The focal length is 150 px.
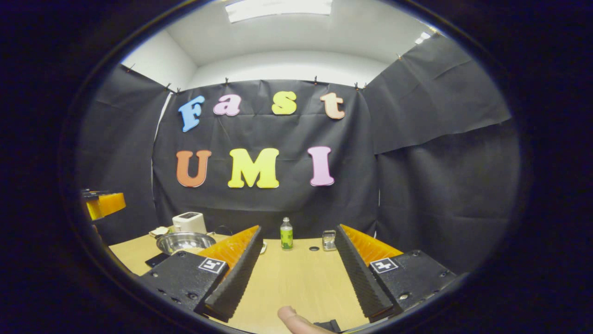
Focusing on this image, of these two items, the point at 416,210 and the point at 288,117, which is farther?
the point at 288,117

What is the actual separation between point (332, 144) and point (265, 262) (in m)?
0.94

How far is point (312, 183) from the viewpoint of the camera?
39.52 inches

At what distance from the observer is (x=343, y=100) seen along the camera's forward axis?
1143 millimetres

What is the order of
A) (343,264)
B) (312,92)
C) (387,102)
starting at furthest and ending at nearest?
(312,92), (387,102), (343,264)

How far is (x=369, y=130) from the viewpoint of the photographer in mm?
1083

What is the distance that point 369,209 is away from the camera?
100.1 cm

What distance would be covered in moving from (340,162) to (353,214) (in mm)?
446

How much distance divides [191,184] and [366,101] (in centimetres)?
165.7

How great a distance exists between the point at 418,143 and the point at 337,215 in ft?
2.53

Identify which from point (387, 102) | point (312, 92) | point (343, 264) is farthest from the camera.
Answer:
point (312, 92)

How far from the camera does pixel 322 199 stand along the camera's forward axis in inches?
39.31

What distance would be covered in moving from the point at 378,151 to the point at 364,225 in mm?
643

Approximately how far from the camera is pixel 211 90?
3.257 ft

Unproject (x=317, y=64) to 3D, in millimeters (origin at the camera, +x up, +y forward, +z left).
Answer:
(1480, 1355, -243)

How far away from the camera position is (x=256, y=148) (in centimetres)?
102.0

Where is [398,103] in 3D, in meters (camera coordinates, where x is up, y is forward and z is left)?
(0.523, 0.741, -0.691)

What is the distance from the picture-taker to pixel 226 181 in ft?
3.11

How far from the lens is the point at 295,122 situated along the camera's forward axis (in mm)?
1083

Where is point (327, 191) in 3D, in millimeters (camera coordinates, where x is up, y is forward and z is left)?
(-159, 1009, -209)

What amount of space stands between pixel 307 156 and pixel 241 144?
49.4cm

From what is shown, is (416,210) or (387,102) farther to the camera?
(387,102)

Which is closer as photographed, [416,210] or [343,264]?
[343,264]
